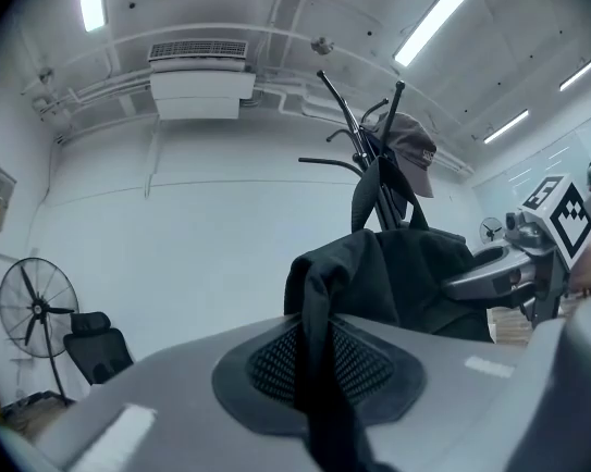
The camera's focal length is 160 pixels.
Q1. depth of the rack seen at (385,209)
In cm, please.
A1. About 35 cm

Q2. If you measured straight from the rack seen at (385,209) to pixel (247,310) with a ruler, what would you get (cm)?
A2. About 122 cm

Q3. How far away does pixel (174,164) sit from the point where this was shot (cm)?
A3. About 137 cm

